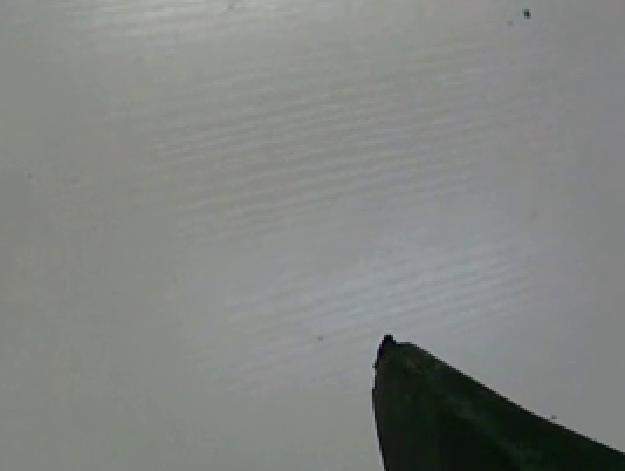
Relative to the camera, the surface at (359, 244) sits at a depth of 0.340 m.
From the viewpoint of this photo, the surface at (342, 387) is 0.353 m away.
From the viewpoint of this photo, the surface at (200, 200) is 0.309 m away.
